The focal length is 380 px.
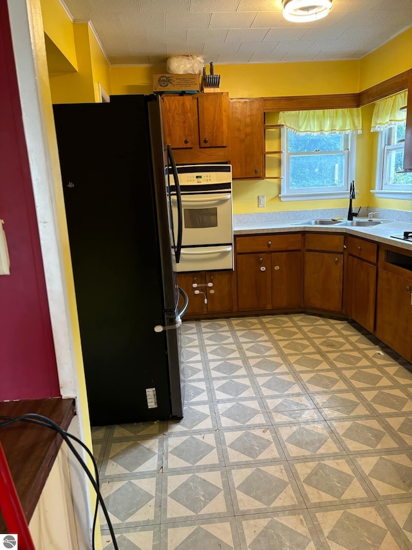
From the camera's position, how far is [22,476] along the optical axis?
2.24 feet

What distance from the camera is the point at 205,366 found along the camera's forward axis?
2.88 m

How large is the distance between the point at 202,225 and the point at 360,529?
2.58 m

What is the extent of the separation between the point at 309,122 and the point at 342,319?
2056 millimetres

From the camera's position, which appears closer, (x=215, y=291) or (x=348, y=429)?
(x=348, y=429)

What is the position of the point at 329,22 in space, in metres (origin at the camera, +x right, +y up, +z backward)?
(0.95, 1.95, -2.94)

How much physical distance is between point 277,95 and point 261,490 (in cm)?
357

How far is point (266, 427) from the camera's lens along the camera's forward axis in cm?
213

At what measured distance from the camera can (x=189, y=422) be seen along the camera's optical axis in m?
2.22

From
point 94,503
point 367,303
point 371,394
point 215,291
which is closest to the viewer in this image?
point 94,503

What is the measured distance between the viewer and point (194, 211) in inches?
138

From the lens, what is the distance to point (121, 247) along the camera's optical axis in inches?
77.3

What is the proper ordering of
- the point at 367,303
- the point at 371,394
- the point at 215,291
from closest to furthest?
the point at 371,394 → the point at 367,303 → the point at 215,291

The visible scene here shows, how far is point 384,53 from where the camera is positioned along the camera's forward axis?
11.2ft

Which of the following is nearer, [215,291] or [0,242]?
[0,242]

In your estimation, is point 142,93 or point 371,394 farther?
point 142,93

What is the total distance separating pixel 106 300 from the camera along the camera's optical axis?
2.01m

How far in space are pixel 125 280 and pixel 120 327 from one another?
0.26 metres

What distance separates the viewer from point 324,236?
3.58m

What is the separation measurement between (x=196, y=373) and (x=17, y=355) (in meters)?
1.99

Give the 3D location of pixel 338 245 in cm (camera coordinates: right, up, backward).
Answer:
(122, 27, -350)

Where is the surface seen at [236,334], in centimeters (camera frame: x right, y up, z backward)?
(28, -54, -345)

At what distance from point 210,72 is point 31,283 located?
346 centimetres
